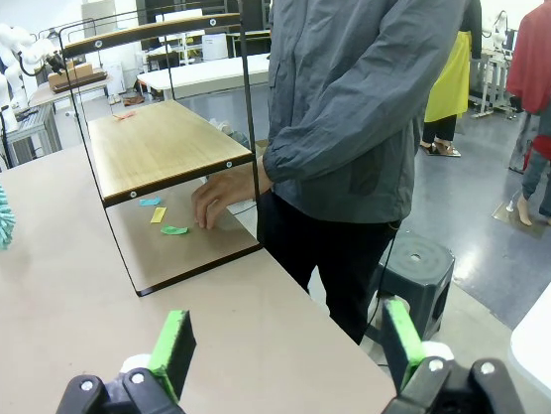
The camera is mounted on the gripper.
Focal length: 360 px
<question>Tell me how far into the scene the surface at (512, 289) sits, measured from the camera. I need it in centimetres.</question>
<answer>140.8</answer>
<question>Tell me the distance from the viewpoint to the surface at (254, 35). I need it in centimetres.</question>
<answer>660.2</answer>
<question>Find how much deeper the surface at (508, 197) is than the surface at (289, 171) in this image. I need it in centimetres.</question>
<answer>159.6</answer>
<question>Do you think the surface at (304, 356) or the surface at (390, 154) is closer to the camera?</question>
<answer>surface at (304, 356)</answer>
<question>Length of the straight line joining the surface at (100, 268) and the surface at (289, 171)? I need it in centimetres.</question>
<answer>34.2</answer>
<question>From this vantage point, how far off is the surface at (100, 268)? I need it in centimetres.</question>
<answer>52.9</answer>
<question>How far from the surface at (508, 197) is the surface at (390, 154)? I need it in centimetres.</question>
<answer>209.7</answer>
